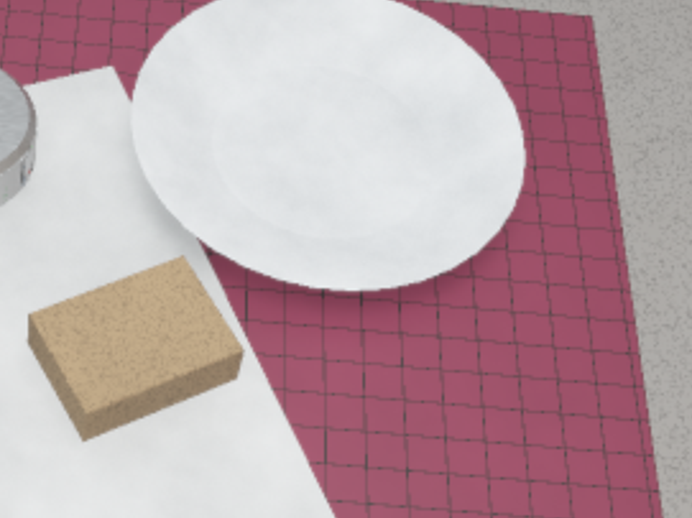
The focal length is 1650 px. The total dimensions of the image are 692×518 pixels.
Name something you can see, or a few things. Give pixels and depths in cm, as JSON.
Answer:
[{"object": "plate", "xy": [328, 136], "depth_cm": 90.2}]

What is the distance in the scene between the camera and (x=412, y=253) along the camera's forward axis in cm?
85.2

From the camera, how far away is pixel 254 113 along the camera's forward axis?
902mm

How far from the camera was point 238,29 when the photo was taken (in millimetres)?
922

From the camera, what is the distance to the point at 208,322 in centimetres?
78.8

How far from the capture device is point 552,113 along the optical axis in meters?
0.947

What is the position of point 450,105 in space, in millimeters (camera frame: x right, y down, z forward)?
(56, -84, 922)

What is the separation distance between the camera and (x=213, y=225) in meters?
0.836

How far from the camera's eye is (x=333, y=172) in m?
0.888

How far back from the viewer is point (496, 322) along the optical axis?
854 mm
